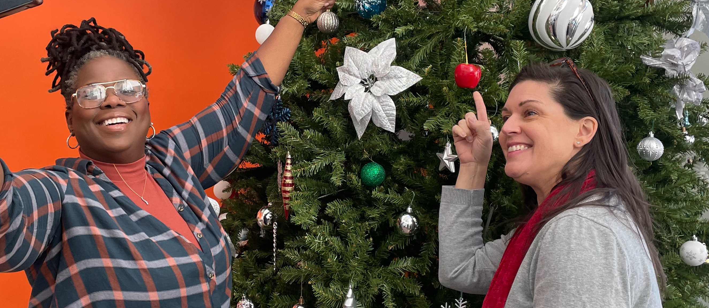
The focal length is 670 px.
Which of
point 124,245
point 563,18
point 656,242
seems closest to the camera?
point 124,245

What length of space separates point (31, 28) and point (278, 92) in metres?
2.06

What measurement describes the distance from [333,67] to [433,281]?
544 millimetres

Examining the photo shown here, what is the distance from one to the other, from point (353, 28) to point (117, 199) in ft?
2.40

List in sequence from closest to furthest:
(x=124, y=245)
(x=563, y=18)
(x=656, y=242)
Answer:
(x=124, y=245) < (x=563, y=18) < (x=656, y=242)

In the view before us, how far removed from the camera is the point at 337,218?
149 centimetres

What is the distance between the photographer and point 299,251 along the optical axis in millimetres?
1562

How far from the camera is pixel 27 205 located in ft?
3.13

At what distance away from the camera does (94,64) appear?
3.82 feet

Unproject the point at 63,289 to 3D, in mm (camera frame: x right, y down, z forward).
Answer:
(-472, 220, 1055)

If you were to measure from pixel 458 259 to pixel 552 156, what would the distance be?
1.00 feet

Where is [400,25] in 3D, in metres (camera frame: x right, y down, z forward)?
(0.10, -0.29, 1.52)

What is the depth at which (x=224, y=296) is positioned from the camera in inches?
48.5

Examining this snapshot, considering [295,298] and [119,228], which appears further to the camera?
[295,298]

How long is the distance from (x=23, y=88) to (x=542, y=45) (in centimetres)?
247

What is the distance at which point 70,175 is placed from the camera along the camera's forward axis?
1.09m

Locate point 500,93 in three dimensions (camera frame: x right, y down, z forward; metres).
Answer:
(0.31, -0.13, 1.46)

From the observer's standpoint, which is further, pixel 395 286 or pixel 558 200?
pixel 395 286

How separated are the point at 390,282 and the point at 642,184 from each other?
0.65 m

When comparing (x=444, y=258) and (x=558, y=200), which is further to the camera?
(x=444, y=258)

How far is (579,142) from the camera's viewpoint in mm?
1249

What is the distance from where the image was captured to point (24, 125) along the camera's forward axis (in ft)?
9.99

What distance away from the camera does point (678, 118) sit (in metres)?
1.65
